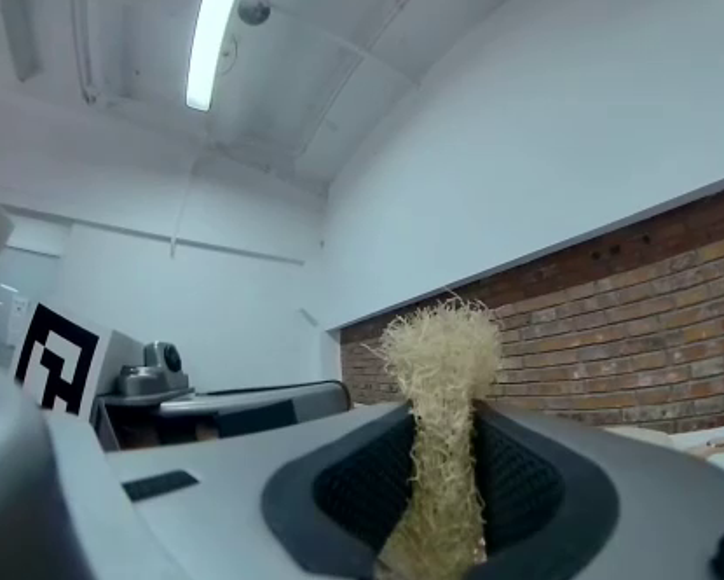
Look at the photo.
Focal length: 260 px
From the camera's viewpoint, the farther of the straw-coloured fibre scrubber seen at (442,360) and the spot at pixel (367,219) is the spot at pixel (367,219).
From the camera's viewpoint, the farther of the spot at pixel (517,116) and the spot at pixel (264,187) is the spot at pixel (264,187).
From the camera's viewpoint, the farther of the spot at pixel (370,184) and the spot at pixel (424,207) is the spot at pixel (370,184).
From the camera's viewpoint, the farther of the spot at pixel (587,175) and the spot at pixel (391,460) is the spot at pixel (587,175).
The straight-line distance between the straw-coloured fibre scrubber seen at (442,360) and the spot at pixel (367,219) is 2.19 m.
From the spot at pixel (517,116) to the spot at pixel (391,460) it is 1.40 m.
